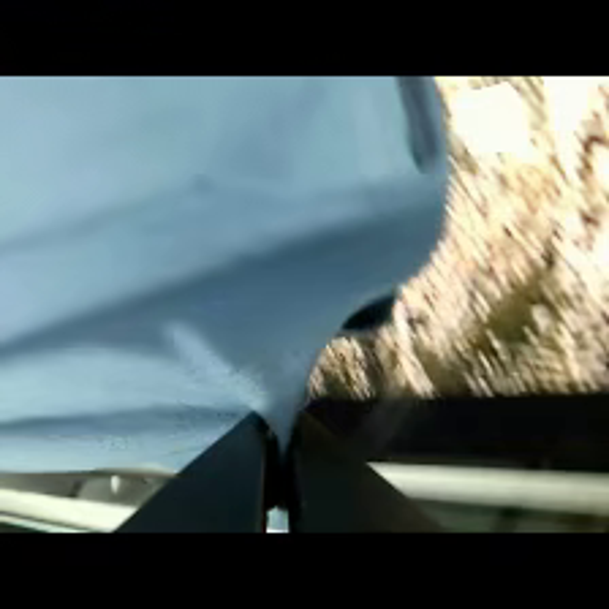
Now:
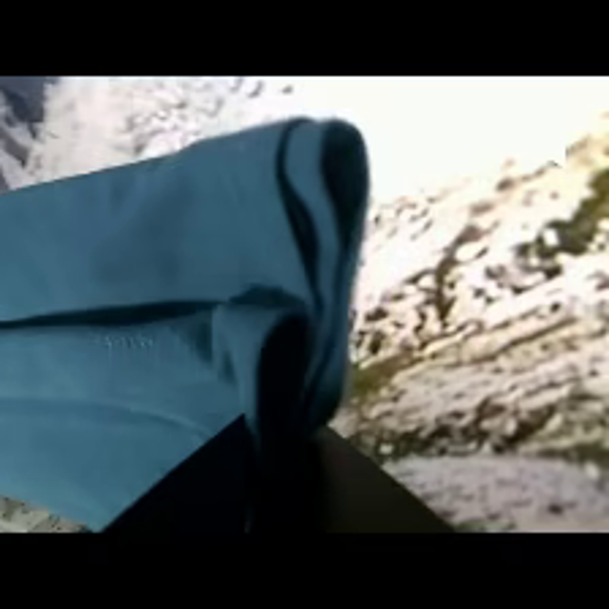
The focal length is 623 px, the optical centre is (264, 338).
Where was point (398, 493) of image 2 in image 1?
on the gripper
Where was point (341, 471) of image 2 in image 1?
on the gripper
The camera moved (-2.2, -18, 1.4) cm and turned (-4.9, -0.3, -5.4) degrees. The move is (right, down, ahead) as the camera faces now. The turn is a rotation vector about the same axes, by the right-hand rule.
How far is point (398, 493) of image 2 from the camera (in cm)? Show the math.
Same point in image 1: it moves with the camera, so can't triangulate
Depth ≈ 13.3 cm
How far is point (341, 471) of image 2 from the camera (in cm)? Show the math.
Same point in image 1: it moves with the camera, so can't triangulate
Depth ≈ 14.5 cm
